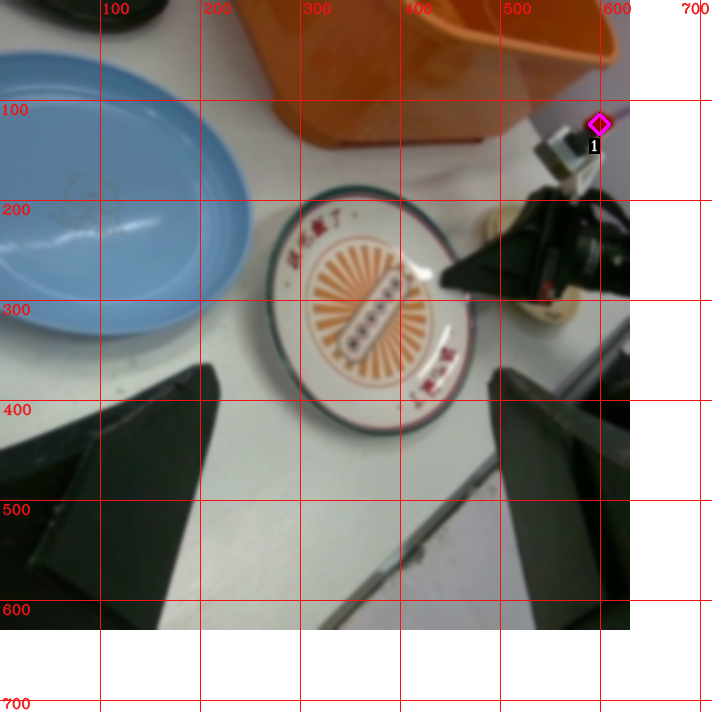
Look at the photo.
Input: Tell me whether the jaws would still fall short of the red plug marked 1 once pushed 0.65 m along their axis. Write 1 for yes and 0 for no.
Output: 0
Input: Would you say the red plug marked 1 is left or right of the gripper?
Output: Right
